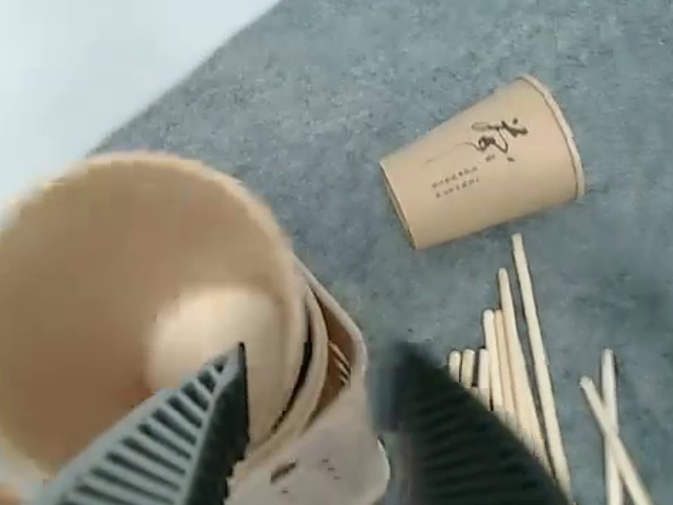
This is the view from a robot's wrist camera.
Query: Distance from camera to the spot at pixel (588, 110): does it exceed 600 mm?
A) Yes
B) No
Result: B
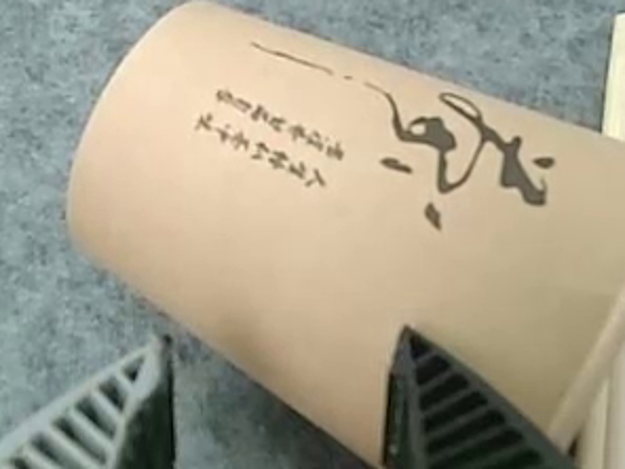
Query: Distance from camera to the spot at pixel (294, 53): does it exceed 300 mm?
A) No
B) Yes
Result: A
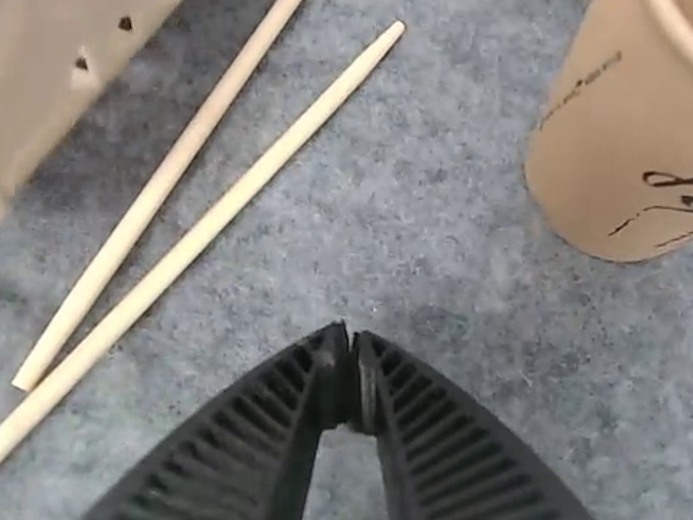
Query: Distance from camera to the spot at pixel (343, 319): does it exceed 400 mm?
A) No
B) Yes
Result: A
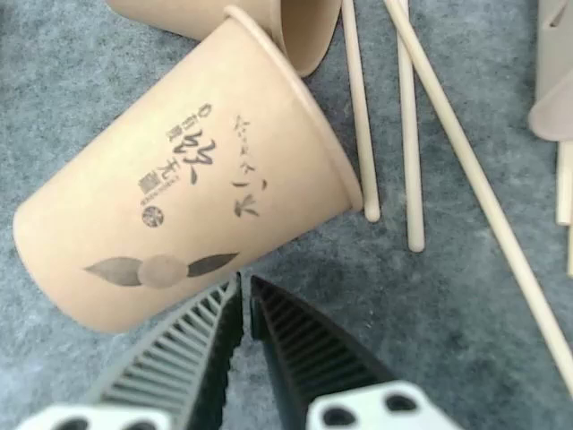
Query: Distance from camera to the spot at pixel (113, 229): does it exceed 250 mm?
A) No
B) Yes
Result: A
